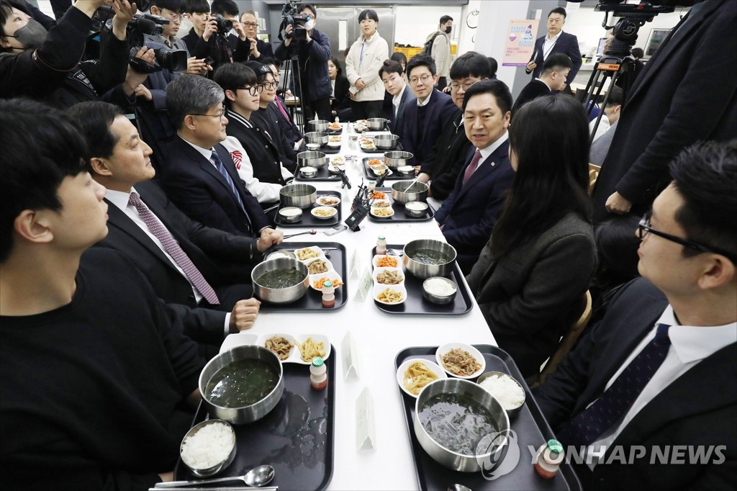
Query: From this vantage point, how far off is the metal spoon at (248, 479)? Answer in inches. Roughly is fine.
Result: 28
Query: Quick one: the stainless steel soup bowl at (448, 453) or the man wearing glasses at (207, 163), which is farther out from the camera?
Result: man wearing glasses
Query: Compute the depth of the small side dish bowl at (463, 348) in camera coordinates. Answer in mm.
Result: 957
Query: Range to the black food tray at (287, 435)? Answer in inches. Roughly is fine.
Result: 31
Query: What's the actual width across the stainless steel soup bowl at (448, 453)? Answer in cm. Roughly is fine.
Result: 18
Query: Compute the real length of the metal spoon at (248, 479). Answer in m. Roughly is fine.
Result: 0.20
